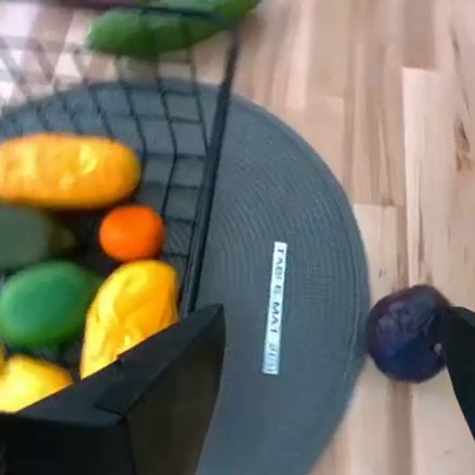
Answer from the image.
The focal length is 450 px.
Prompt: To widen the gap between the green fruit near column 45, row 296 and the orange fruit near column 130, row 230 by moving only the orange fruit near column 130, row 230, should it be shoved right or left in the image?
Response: right

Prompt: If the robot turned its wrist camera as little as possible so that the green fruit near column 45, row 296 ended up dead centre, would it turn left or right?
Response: left

